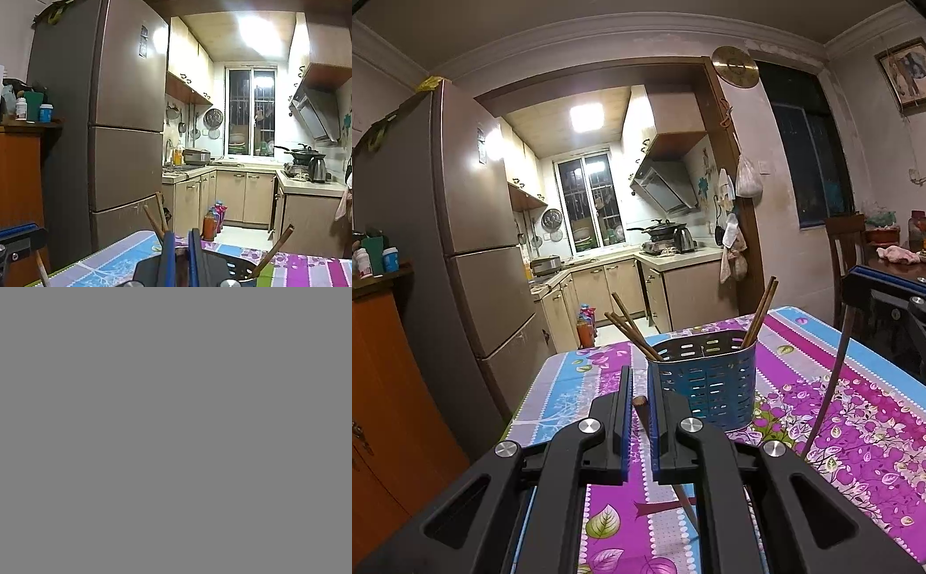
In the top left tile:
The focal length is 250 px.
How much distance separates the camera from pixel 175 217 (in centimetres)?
191.3

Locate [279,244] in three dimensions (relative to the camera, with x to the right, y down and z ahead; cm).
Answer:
(13.2, 12.5, 28.1)

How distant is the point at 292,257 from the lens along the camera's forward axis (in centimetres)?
62.2

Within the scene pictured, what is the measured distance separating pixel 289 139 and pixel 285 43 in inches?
53.69

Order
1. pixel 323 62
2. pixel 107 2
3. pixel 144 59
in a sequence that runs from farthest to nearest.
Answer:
pixel 323 62
pixel 144 59
pixel 107 2

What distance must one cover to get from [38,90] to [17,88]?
0.347ft

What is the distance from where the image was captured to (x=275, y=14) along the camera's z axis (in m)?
2.094

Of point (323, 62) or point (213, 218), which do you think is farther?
point (213, 218)

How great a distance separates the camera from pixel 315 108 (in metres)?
2.075

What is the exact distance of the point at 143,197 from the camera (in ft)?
4.236

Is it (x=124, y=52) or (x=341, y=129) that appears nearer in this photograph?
(x=124, y=52)

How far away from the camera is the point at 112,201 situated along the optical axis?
1065mm

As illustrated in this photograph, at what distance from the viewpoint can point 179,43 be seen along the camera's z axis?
236.0 centimetres

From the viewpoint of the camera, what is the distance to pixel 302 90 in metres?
2.199

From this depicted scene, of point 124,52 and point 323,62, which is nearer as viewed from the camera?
point 124,52

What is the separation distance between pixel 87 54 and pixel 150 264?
3.585 feet

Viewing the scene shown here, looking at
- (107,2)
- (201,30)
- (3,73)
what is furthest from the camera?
(201,30)

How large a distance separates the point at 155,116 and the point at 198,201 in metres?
1.369

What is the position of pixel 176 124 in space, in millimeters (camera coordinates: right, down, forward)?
(5, -250, 3358)

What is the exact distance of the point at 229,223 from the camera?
314.6 cm

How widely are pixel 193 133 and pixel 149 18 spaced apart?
8.494 feet

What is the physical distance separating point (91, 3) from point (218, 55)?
2.680 meters

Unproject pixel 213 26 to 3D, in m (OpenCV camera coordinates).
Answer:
(0.409, -1.310, 2.570)
